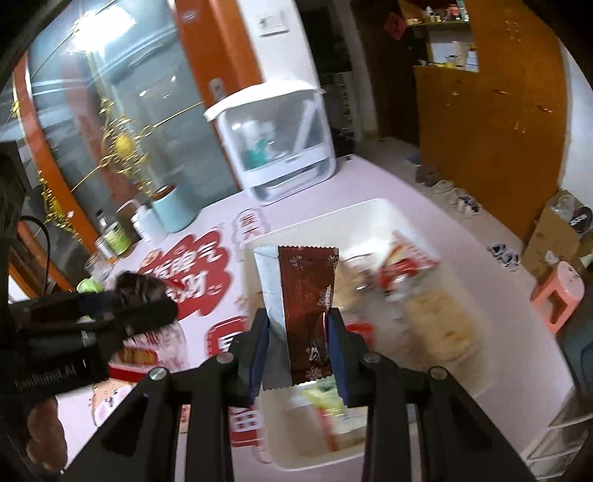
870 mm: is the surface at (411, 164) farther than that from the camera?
Yes
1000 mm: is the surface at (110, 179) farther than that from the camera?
No
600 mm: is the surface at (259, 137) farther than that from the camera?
No
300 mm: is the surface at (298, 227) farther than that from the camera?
Yes
